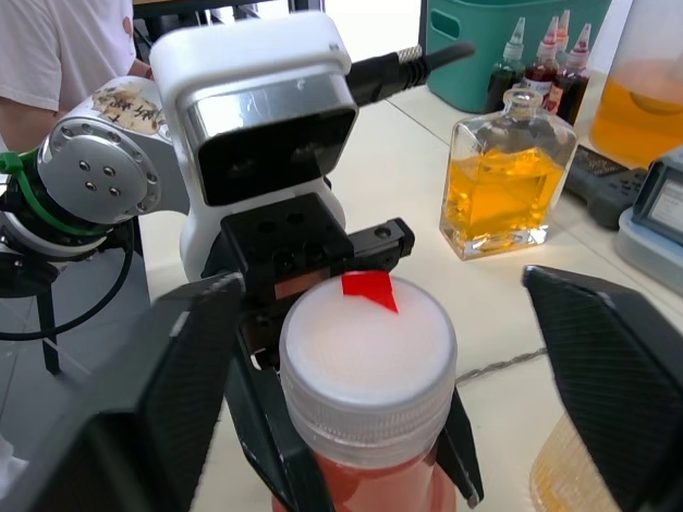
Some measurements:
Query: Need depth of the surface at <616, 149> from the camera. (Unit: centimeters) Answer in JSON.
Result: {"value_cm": 51.1}
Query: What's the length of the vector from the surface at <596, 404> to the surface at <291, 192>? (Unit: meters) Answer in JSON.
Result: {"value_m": 0.099}
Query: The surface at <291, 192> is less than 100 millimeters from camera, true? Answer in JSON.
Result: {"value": false}
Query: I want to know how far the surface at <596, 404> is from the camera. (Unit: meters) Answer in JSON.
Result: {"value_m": 0.076}
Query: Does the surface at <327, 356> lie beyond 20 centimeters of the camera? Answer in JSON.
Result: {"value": false}
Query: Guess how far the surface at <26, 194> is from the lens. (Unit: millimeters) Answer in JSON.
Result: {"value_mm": 219}
